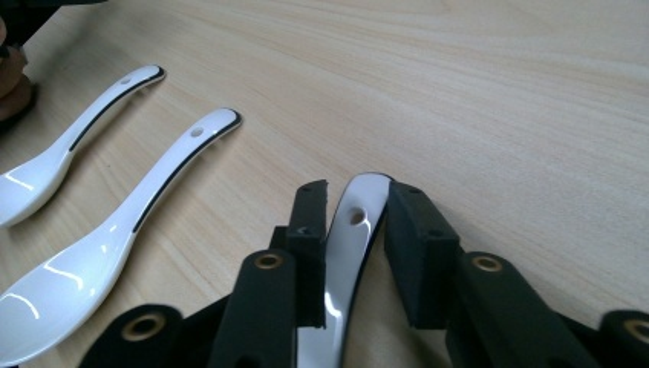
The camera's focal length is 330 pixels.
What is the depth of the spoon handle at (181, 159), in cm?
14.6
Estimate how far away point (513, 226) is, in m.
0.100
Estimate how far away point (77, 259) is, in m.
0.143
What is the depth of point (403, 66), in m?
0.139
